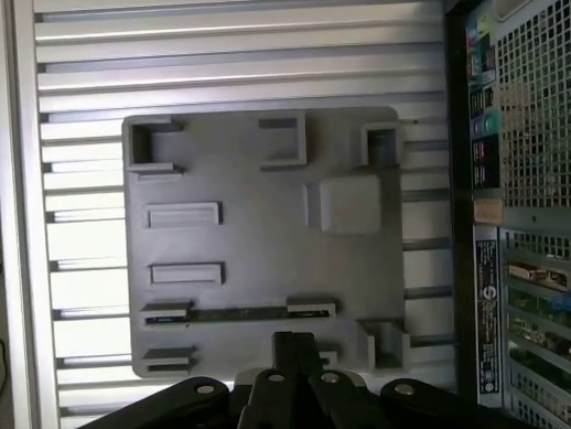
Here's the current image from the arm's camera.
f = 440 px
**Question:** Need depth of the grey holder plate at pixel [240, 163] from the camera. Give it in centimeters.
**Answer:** The grey holder plate at pixel [240, 163] sits about 33.8 cm away.

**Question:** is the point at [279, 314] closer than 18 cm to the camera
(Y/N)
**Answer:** N

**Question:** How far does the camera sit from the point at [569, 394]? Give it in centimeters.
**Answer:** The camera is 26.4 cm from the point at [569, 394].

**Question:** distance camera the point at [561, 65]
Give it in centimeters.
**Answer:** It's about 23.9 cm away.

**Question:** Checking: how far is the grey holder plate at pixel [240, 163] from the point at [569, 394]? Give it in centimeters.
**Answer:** Approximately 26.0 cm.

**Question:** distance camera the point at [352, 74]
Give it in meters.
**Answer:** It's roughly 0.350 m from the lens.

